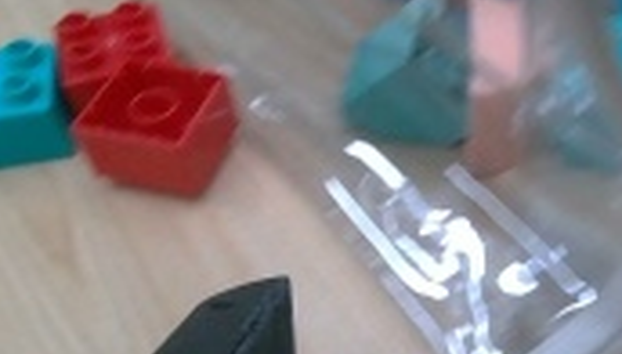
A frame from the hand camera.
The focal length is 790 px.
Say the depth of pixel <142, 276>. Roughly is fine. approx. 9 inches
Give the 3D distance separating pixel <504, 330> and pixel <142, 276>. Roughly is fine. approx. 4 inches
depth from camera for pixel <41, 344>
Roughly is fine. approx. 8 inches
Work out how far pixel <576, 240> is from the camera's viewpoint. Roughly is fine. approx. 8 inches
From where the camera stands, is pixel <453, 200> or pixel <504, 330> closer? pixel <504, 330>
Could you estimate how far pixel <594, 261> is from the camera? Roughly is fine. approx. 8 inches
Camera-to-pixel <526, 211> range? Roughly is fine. approx. 9 inches
